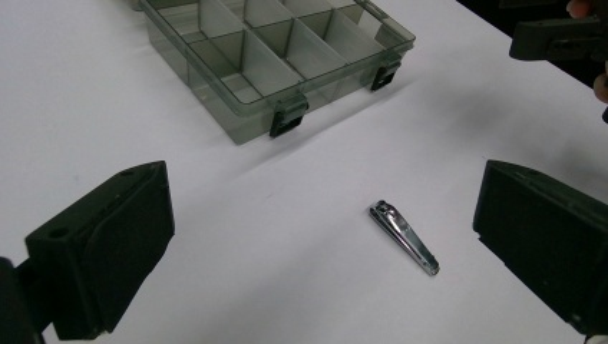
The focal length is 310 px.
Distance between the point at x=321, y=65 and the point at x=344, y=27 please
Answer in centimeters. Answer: About 5.4 cm
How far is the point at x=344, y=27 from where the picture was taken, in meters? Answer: About 0.280 m
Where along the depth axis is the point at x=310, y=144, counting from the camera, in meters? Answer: About 0.236 m
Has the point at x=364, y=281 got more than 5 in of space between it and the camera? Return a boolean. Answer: True
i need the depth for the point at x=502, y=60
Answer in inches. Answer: About 16.0 in
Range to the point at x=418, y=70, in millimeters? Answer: About 335 mm
